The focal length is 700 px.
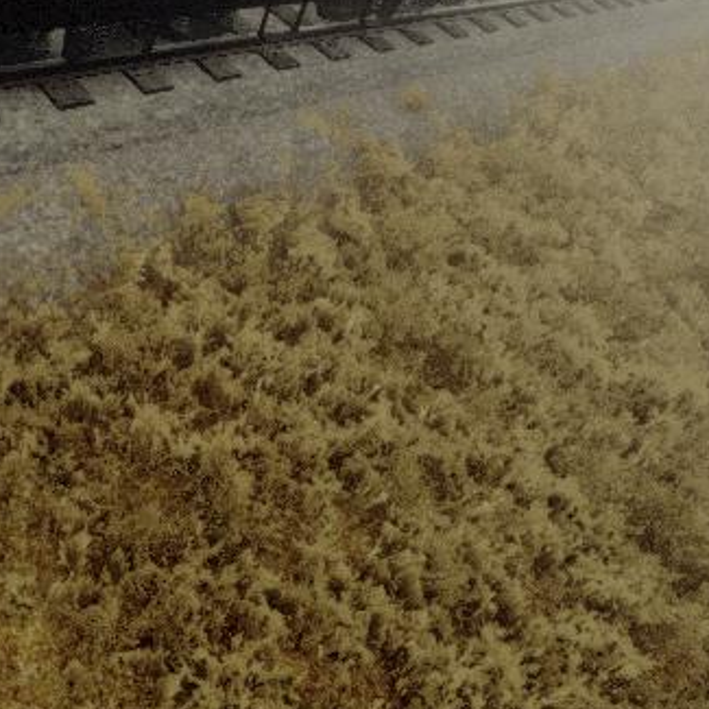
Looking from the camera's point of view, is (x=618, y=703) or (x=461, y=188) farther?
(x=461, y=188)

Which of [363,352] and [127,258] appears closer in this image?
[127,258]

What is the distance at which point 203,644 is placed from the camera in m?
4.73

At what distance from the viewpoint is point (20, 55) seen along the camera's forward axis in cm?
569

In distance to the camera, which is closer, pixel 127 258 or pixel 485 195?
pixel 127 258

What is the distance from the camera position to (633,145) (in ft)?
38.9

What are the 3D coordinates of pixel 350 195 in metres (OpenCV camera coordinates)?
(-0.08, -1.89, 8.06)

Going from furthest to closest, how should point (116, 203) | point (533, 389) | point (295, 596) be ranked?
point (533, 389) > point (116, 203) > point (295, 596)

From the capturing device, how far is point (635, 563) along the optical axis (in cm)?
620

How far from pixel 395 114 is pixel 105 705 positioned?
7.50m

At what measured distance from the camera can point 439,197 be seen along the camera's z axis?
8670 millimetres

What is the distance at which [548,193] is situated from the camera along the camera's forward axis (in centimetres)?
996

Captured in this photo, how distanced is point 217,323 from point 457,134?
5106mm

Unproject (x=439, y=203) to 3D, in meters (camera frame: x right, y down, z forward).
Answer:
(0.99, -1.88, 8.61)

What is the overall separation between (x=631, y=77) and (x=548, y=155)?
516 cm

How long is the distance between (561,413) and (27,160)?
18.2 feet

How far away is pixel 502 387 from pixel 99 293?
11.9 ft

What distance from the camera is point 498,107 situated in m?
10.7

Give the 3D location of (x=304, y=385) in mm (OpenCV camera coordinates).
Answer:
(-485, 241, 6328)

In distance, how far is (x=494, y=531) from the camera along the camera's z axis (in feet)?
19.4

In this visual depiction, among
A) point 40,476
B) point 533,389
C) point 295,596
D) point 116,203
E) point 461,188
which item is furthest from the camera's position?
point 461,188

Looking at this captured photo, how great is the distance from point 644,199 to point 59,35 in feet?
27.0

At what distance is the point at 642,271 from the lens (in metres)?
9.10
